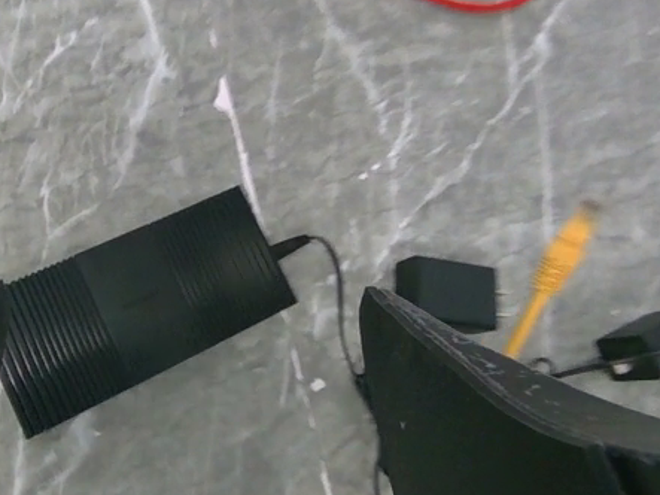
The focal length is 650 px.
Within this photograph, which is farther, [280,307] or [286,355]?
[286,355]

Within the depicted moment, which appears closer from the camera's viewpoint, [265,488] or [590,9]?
[265,488]

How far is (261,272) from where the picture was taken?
0.31m

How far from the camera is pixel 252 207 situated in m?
0.35

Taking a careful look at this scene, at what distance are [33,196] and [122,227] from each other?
4.7cm

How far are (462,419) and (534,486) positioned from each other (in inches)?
0.77

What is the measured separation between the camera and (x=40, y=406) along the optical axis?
0.847 feet

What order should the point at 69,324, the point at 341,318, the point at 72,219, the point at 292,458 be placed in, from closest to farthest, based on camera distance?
the point at 69,324 < the point at 72,219 < the point at 292,458 < the point at 341,318

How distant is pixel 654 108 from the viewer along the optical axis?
49.0 centimetres

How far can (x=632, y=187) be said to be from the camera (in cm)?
46.3

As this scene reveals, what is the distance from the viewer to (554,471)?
72 mm

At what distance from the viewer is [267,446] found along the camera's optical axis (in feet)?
1.06

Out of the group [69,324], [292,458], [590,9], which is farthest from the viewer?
[590,9]

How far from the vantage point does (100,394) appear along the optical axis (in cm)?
27.0

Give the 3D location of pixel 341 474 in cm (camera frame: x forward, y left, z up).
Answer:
(33.5, -0.5, -11.5)

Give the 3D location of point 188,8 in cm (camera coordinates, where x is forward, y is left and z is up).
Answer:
(35.9, 8.1, 13.8)

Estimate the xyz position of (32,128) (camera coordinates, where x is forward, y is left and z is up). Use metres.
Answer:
(0.306, 0.152, 0.061)

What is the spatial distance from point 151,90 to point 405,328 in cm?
26.4

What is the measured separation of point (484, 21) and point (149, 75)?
23.3 cm

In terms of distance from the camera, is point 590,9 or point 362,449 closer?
point 362,449

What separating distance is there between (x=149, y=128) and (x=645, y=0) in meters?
0.39

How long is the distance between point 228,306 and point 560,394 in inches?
8.75

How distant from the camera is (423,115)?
16.09 inches
